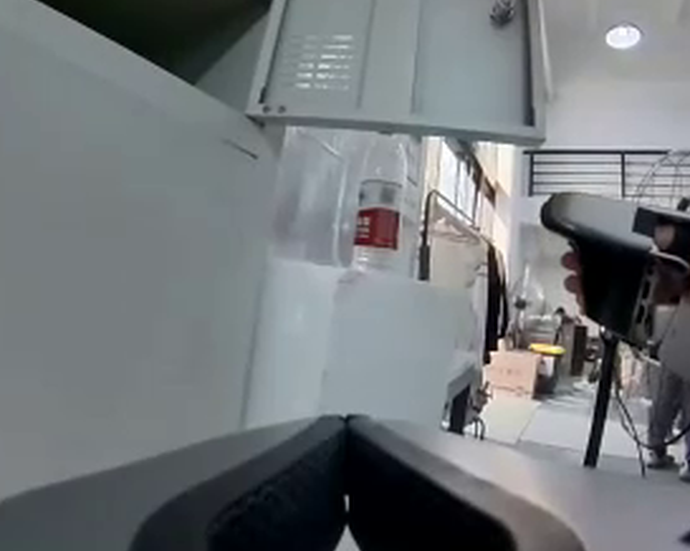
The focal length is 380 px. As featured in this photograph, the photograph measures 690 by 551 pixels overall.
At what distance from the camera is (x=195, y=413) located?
0.299 metres

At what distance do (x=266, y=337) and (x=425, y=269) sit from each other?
1611 mm

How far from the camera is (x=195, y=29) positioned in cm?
43.5

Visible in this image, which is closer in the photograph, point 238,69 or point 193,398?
point 193,398

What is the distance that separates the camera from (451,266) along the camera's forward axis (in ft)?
6.742

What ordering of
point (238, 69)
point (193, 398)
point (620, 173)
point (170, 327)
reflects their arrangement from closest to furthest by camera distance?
point (170, 327) → point (193, 398) → point (238, 69) → point (620, 173)

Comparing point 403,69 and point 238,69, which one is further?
point 238,69

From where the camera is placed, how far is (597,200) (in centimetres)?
23.8

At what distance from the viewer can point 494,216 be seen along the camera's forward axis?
415.3cm

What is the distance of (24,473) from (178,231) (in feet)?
0.634

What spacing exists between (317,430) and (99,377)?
0.198m

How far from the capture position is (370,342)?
1.426 ft

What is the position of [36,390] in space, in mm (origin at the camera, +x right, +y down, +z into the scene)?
(-183, 73, 189)

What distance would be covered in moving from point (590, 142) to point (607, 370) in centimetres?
436.7

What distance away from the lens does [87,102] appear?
0.193 meters

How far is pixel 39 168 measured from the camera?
176mm

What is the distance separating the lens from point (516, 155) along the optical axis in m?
4.634

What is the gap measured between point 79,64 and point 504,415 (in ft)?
11.602

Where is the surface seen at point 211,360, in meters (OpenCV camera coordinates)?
(-0.111, 0.072, 0.308)

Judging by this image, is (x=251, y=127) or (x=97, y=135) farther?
(x=251, y=127)

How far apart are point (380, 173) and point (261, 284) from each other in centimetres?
25.6

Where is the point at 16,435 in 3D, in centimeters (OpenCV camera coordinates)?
(-19.3, 10.1, 17.8)

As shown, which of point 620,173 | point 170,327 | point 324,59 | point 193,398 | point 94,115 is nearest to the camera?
point 94,115
